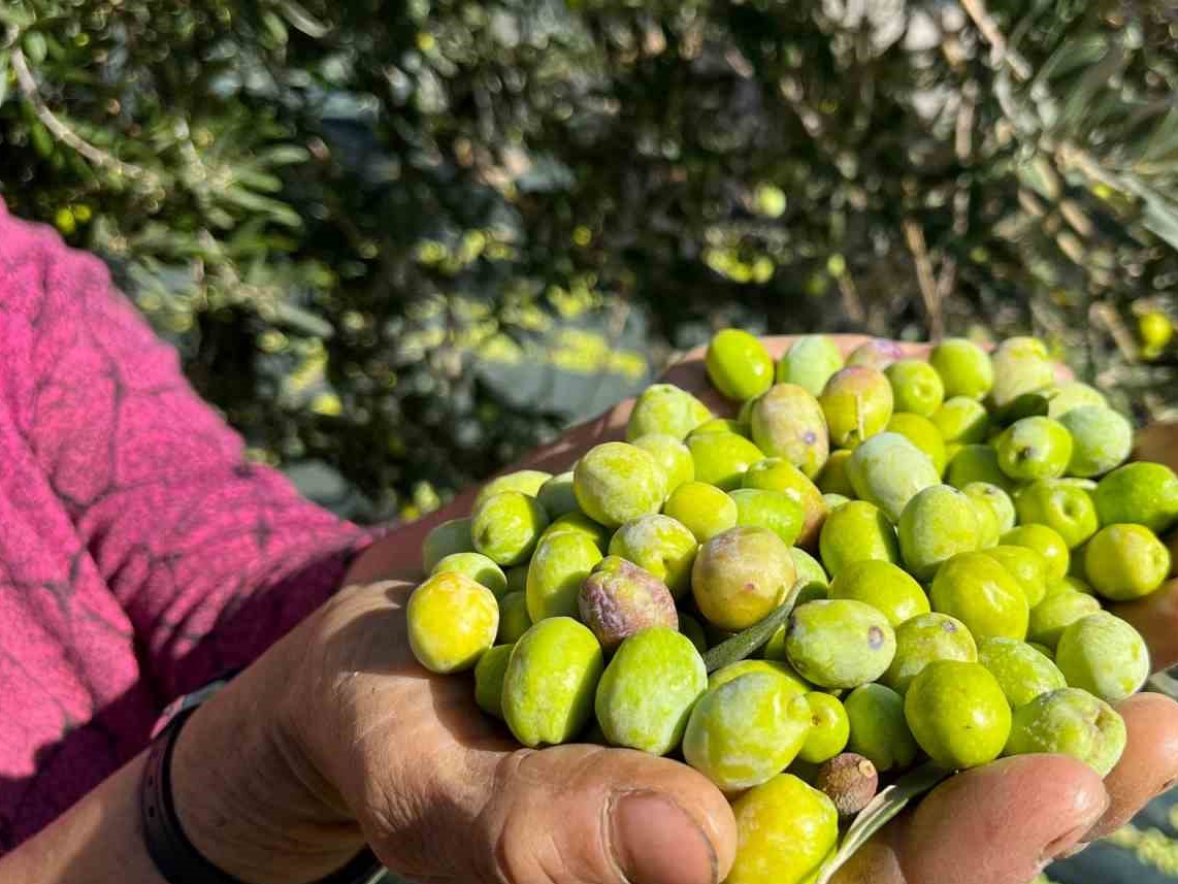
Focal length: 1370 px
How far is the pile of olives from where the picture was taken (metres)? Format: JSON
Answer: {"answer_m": 0.282}
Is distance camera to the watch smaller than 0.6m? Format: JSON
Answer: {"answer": true}
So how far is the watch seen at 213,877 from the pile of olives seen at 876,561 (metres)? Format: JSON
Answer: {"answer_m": 0.155}
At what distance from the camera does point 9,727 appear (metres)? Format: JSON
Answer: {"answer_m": 0.322}
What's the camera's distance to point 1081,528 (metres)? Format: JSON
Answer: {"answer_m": 0.317}
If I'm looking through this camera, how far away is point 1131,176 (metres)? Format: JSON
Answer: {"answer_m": 0.418}
